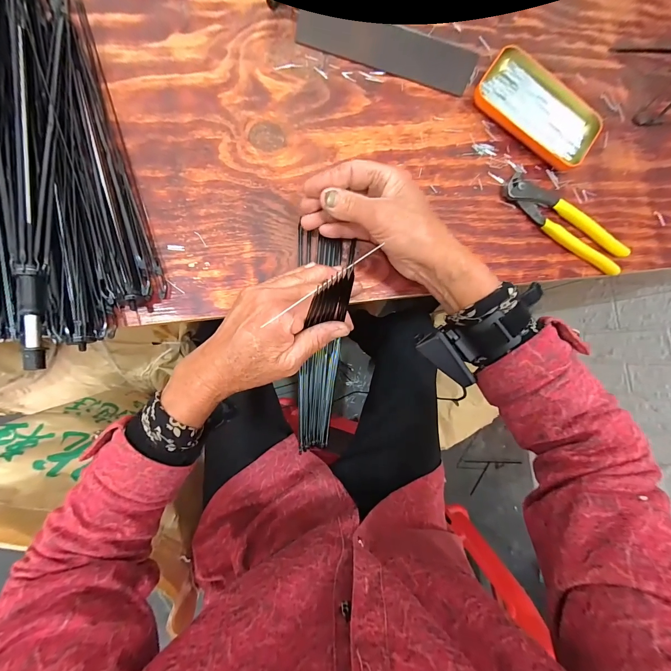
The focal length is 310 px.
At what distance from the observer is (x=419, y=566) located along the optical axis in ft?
0.929

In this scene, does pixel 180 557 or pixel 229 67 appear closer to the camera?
pixel 229 67

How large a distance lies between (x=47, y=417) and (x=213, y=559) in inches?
14.24

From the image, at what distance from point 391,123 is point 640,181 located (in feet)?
1.070

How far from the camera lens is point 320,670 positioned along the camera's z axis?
20.3cm

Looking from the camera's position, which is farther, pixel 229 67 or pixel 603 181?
pixel 603 181

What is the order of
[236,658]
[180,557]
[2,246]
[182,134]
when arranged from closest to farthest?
[236,658] < [2,246] < [182,134] < [180,557]

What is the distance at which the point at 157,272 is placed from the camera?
0.297 meters

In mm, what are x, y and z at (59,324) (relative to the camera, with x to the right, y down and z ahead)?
(-228, -9, 257)

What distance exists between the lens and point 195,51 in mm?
319

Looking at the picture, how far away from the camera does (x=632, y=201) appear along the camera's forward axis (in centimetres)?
38.6

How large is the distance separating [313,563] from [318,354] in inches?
7.57

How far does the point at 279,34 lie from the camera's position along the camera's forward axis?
1.100 ft

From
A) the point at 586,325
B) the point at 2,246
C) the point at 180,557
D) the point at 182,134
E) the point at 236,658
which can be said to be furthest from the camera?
the point at 586,325

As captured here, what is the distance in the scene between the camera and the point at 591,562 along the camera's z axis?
20.0 centimetres

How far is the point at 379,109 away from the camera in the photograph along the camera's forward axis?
13.51 inches

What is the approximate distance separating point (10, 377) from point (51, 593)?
54.5cm

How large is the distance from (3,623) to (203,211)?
1.126 ft

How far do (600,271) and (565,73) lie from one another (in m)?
0.255

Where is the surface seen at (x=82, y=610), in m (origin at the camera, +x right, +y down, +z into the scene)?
(-0.178, 0.194, 0.220)

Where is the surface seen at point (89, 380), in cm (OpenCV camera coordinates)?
(-56.9, 10.3, 71.9)

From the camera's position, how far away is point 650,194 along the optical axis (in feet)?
1.294

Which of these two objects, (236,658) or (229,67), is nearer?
(236,658)
